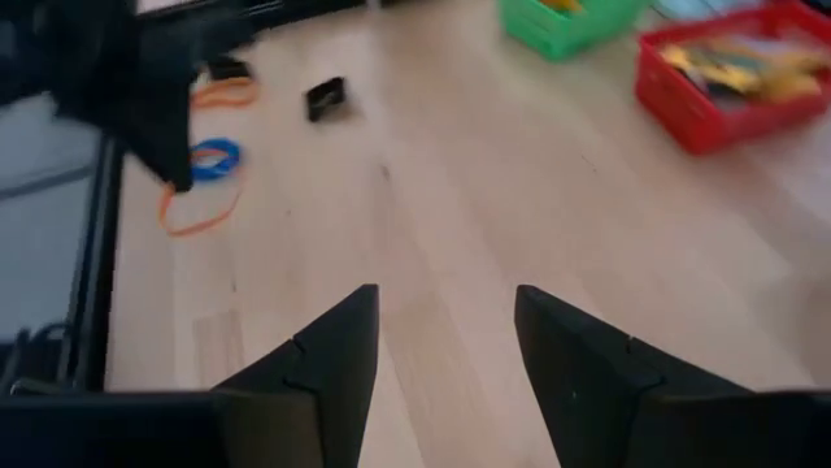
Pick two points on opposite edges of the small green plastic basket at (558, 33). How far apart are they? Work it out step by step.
Physical span ≈ 12.8 cm
Opposite edges: (505, 29), (626, 29)
Span in pixels = 626 − 505 = 121 px
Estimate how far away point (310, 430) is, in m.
0.05
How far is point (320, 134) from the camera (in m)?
0.40
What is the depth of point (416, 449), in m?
0.24
